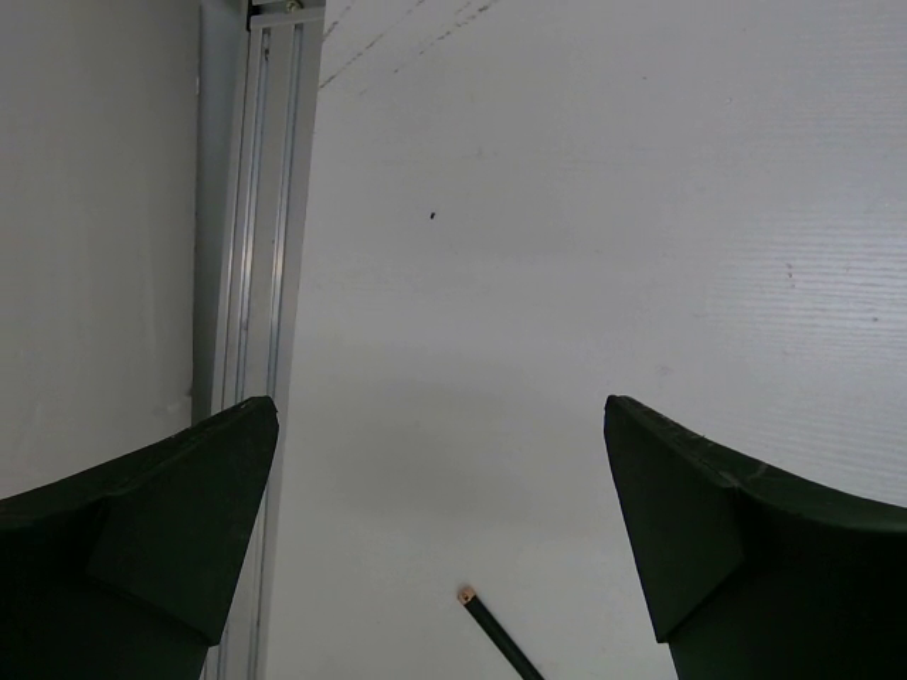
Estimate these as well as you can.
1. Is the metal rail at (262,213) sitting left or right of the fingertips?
left
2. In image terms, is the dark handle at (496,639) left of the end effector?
nope
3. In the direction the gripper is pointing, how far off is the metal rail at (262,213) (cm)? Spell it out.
twenty-six centimetres
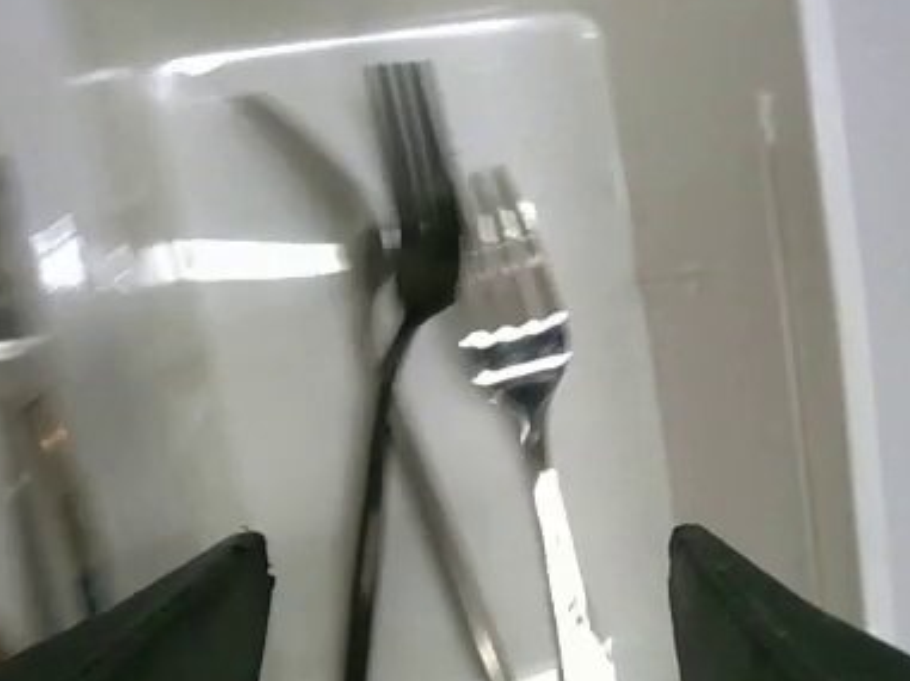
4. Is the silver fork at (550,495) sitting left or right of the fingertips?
right
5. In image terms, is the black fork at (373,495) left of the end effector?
yep
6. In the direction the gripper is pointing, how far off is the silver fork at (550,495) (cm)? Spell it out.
eight centimetres
